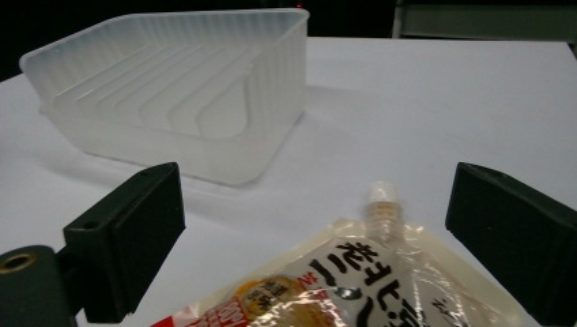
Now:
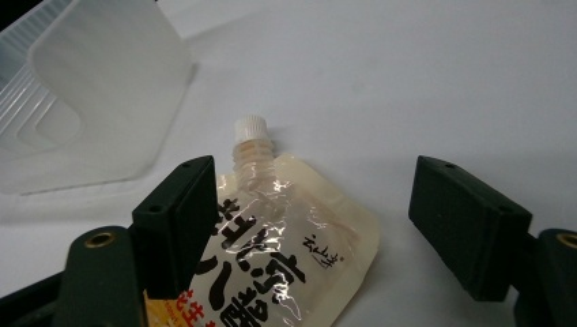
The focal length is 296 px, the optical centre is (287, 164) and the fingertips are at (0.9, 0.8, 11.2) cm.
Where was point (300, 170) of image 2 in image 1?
[429, 242]
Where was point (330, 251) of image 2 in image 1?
[461, 317]
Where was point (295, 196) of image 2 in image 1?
[424, 262]
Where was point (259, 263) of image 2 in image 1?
[393, 308]
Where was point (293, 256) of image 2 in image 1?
[422, 311]
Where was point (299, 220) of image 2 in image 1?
[427, 283]
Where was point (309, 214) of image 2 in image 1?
[439, 281]
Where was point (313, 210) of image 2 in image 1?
[441, 278]
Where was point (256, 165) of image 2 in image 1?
[390, 224]
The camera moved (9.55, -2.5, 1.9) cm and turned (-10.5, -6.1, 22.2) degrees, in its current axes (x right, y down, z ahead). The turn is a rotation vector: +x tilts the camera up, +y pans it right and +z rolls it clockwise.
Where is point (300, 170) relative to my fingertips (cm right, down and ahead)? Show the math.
In image 1: (429, 242)
Lens distortion: small
Corrected for the turn = (429, 242) rotated by (10.5, 6.1, -22.2) degrees = (477, 123)
Disparity in x = 477 - 300 = 177 px
Pixels from centre = 477 - 287 = 190 px
Depth = (focal length × move right - pixels from centre × move ahead) / disparity = (296 × 9.55 - 190 × 1.9) / 177 = (2826.8 - 361) / 177 = 2465.8 / 177 = 13.9 cm
Right of the camera = (x - centre x) × depth / focal length = (300 - 287) × 13.9 / 296 = 0.6 cm
Down from the camera = (y - centre y) × depth / focal length = (170 - 164) × 13.9 / 296 = 0.3 cm
Offset = (right, down, depth) - fingertips = (0.6, 0.3, 13.9) - (0.9, 0.8, 11.2) = (-0.3, -0.5, 2.7) cm
Is that point where the fingertips would close? no
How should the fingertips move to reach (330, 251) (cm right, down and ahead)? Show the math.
In image 1: (461, 317)
Lens distortion: small
Corrected for the turn = (461, 317) rotated by (10.5, 6.1, -22.2) degrees = (532, 181)
Disparity in x = 532 - 330 = 202 px
Pixels from centre = 532 - 287 = 245 px
Depth = (focal length × move right - pixels from centre × move ahead) / disparity = (296 × 9.55 - 245 × 1.9) / 202 = (2826.8 - 465.5) / 202 = 2361.3 / 202 = 11.7 cm
Right of the camera = (x - centre x) × depth / focal length = (330 - 287) × 11.7 / 296 = 1.7 cm
Down from the camera = (y - centre y) × depth / focal length = (251 - 164) × 11.7 / 296 = 3.4 cm
Offset = (right, down, depth) - fingertips = (1.7, 3.4, 11.7) - (0.9, 0.8, 11.2) = (0.8, 2.6, 0.5) cm
Is that point where the fingertips would close? no
